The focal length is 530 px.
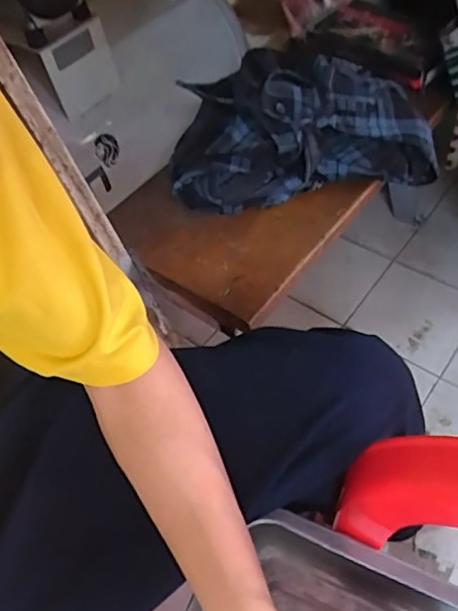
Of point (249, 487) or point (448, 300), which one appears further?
point (448, 300)

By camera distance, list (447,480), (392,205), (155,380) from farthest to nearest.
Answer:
(392,205), (155,380), (447,480)

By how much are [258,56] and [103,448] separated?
19.77 inches

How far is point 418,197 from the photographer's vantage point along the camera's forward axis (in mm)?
1062

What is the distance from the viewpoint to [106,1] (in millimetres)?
1279

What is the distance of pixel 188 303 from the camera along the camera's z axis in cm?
64.7

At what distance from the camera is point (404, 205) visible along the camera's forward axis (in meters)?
1.100

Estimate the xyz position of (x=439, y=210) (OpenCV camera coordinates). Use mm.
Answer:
(467, -210, 1176)

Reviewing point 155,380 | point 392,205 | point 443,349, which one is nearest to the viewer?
point 155,380

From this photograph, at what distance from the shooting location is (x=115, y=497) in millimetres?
369

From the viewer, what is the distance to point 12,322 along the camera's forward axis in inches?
11.55

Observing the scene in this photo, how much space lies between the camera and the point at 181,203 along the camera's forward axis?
68.8cm

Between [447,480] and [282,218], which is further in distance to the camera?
[282,218]

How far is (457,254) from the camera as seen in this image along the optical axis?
1.132 meters

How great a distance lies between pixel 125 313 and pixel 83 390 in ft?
0.232

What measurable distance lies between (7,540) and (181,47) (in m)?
1.109

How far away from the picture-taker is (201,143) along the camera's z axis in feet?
2.153

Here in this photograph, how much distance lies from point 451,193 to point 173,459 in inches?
41.46

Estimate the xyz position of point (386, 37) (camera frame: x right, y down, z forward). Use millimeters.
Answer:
(260, -443, 874)

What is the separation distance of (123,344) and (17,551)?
0.547 ft

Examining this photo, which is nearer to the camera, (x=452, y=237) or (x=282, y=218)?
(x=282, y=218)

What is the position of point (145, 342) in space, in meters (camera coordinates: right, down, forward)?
(-0.054, 0.024, 0.344)

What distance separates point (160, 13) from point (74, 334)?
3.690 feet
